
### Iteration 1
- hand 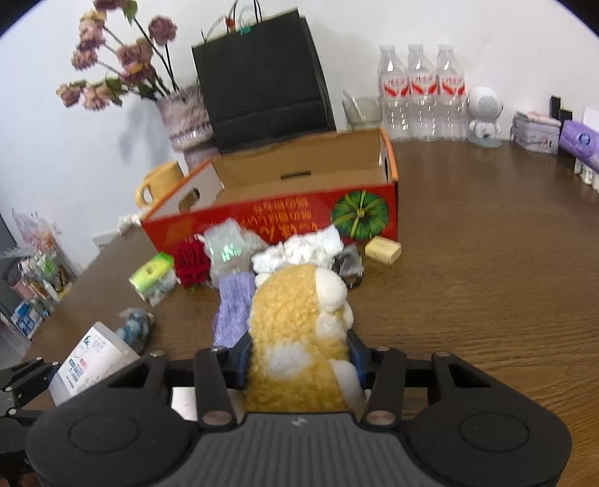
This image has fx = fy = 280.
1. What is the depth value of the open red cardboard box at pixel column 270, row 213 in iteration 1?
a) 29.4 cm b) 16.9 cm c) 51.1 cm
a
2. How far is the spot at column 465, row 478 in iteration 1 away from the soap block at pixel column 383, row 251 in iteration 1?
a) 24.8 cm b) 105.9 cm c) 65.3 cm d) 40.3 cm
a

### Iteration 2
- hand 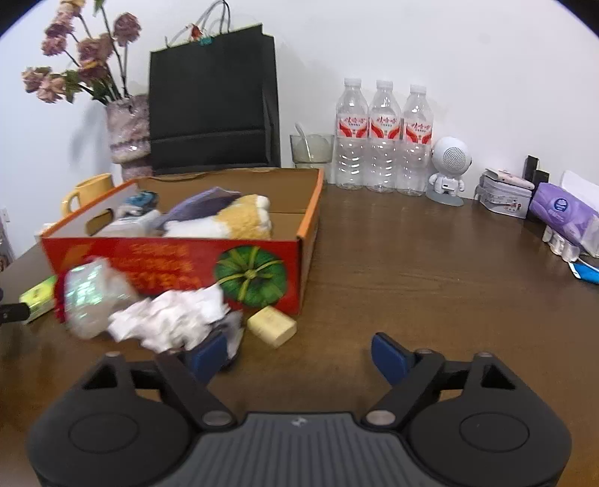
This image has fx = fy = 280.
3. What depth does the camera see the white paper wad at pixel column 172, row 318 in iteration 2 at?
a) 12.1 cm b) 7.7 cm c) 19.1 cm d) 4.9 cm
c
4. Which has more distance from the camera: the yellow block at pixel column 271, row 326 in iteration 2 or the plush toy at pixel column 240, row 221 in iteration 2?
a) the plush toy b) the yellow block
a
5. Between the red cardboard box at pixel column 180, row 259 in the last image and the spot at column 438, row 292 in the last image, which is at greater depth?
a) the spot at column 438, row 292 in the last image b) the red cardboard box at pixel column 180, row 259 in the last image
a
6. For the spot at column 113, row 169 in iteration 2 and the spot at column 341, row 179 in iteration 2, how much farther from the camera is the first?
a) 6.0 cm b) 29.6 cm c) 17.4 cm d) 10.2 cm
d
